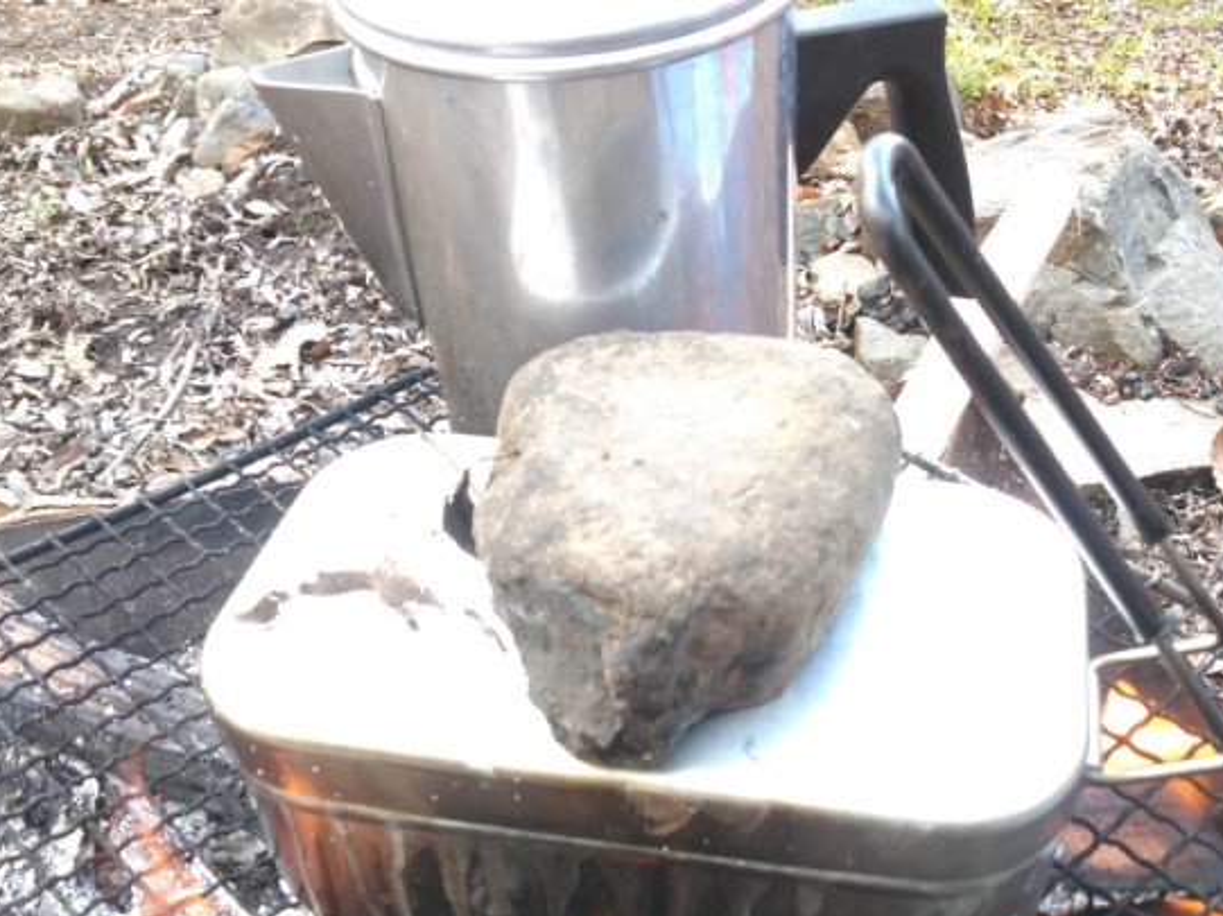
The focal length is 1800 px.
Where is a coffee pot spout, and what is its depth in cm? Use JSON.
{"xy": [344, 154], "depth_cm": 39.5}
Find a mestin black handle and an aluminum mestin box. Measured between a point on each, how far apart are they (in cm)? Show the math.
Mestin black handle: at (1000, 401), depth ≈ 30.7 cm
Aluminum mestin box: at (740, 804), depth ≈ 31.4 cm
Gap in the image plane ≈ 8.2 cm
Depth gap = 31.4 − 30.7 = 0.7 cm
Straight-line distance = √(gap in the image plane² + depth gap²) = √(8.2² + 0.7²) = 8.2 cm
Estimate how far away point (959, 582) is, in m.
0.346
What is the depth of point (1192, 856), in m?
0.424
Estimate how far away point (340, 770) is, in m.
0.327
